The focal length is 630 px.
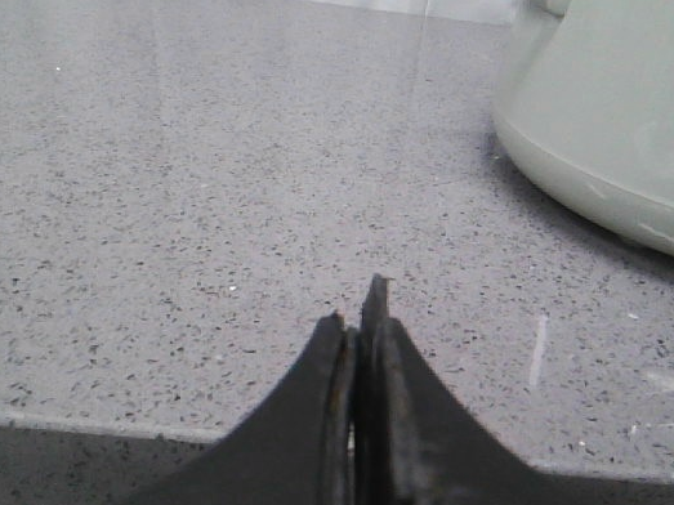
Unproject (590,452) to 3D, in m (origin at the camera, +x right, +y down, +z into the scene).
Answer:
(0.076, 0.060, 0.191)

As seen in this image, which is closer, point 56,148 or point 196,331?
point 196,331

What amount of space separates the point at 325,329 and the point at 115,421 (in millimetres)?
104

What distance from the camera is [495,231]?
0.300 meters

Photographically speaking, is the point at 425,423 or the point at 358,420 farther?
the point at 358,420

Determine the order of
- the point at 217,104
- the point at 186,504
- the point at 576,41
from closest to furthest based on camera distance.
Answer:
the point at 186,504 → the point at 576,41 → the point at 217,104

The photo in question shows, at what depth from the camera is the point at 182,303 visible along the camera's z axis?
0.770ft

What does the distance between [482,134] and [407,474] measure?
0.371 m

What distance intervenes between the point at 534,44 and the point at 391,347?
0.247 m

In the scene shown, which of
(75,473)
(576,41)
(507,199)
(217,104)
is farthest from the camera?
(217,104)

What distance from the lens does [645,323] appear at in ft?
0.811

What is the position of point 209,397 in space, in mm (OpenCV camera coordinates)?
(-39, 44, 197)

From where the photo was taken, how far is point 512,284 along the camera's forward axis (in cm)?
26.3

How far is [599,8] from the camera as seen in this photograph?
0.258 m

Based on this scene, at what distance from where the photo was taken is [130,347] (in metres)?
0.213

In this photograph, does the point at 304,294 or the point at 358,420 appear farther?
the point at 304,294

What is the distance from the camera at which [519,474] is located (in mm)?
63

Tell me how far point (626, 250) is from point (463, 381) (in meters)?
0.135

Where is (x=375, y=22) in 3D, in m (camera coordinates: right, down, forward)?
(0.042, -0.249, 0.671)

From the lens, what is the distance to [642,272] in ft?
0.918

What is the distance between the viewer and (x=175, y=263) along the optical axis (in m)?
0.255

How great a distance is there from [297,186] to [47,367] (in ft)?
0.506

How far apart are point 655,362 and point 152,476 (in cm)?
17.4
